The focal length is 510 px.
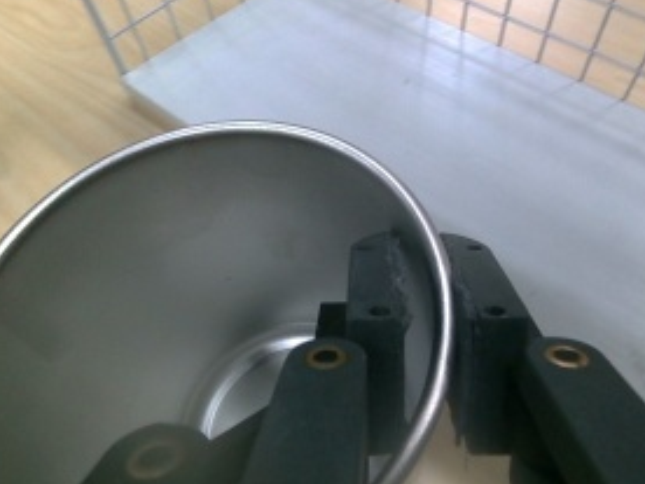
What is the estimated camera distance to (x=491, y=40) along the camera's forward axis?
11.99 inches

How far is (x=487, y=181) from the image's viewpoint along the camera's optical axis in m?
0.229

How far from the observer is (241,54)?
0.300 metres

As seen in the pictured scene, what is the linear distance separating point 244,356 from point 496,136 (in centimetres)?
15.9

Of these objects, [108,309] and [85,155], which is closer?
[108,309]

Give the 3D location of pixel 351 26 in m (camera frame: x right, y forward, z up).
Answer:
(0.018, 0.308, 0.131)

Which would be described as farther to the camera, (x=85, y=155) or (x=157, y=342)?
(x=85, y=155)

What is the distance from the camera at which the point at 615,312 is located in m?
0.186

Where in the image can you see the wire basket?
[576, 36]

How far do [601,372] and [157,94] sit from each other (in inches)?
10.73

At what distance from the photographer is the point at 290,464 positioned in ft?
0.173

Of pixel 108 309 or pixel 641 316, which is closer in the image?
pixel 108 309

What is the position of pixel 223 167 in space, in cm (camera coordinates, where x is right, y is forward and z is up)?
(-2.7, 14.6, 2.1)

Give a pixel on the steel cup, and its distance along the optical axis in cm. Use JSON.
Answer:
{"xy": [143, 351], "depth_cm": 15.9}

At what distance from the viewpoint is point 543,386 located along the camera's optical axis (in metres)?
0.063

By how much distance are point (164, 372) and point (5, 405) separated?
65 millimetres

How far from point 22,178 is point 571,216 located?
0.901 feet

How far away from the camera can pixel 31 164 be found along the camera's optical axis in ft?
0.937

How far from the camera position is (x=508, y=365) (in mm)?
76
